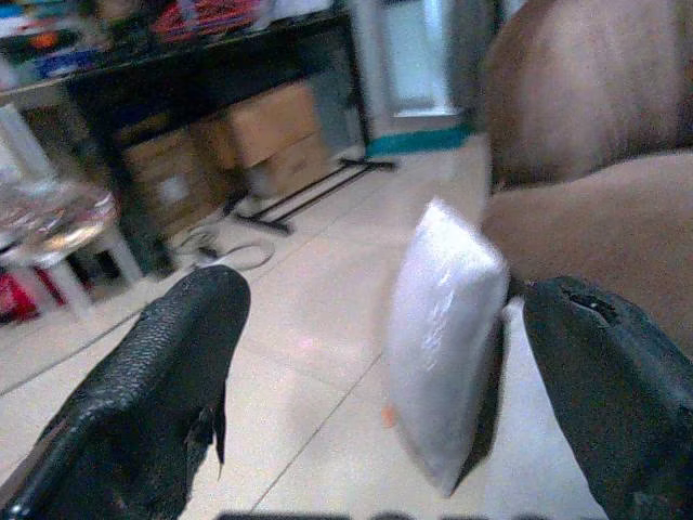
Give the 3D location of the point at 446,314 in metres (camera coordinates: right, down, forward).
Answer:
(0.132, 0.082, 0.630)

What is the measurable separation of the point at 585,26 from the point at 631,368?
835 mm

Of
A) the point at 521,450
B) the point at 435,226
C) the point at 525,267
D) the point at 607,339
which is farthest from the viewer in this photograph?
the point at 435,226

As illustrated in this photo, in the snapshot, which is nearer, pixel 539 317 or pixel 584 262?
pixel 539 317

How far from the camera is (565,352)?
0.08m

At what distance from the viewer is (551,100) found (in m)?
0.71

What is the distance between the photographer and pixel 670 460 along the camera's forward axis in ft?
0.20

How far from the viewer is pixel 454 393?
2.208 ft

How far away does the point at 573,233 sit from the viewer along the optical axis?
594 millimetres

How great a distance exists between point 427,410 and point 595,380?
66.7 centimetres

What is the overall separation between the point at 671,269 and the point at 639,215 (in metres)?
0.11

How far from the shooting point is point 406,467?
792 mm

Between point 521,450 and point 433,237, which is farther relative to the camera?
point 433,237

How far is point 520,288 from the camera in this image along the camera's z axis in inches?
24.05

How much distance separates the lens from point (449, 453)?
71.6 centimetres

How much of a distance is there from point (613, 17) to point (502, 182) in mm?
314

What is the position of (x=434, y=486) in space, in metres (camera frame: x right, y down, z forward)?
(0.138, 0.393, 0.752)

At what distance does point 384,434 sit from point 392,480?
94 millimetres

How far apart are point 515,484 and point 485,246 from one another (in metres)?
0.31

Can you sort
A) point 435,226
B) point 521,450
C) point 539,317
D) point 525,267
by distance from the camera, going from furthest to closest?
point 435,226 → point 525,267 → point 521,450 → point 539,317

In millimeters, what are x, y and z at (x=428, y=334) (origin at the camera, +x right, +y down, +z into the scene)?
(112, 116, 665)

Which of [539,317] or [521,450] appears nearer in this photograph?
[539,317]

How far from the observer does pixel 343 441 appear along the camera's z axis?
2.824 feet
